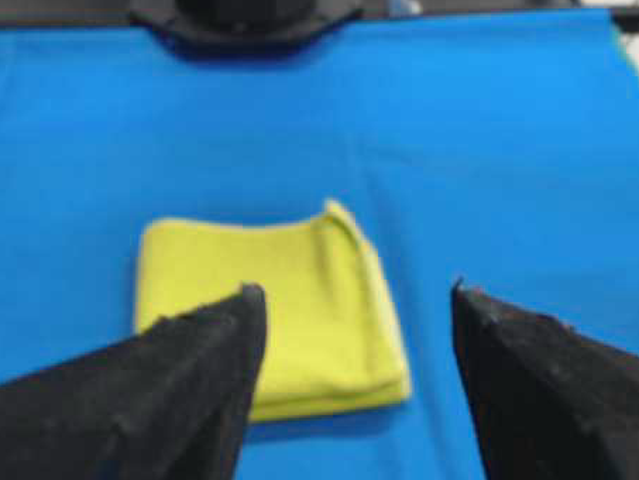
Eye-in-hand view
Operator: Estimate depth: pixel 371,192.
a) 284.1 cm
b) 28.1 cm
c) 60.8 cm
d) 131.4 cm
Robot: c)
Operator: What distance separates pixel 38,163 from the camera?
a) 31.2 cm
b) 63.7 cm
Robot: b)
Operator: How far away from the viewer does pixel 375,291 sit?
a) 110.2 cm
b) 50.9 cm
Robot: b)
Operator: Pixel 294,88 — depth?
a) 70.3 cm
b) 36.6 cm
Robot: a)
Operator: From this vantage point, how far off is pixel 123,99?
a) 69.4 cm
b) 38.2 cm
Robot: a)
Operator: Is distance camera to pixel 175,19 smaller than 100 cm?
a) Yes
b) No
Robot: a)
Operator: Estimate how far from the lens pixel 140,172 is.
a) 219.6 cm
b) 62.7 cm
c) 117.4 cm
d) 33.5 cm
Robot: b)
